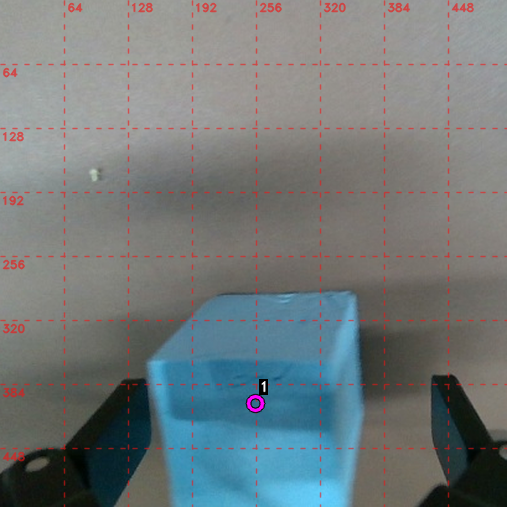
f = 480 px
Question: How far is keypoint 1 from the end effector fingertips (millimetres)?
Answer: 29 mm.

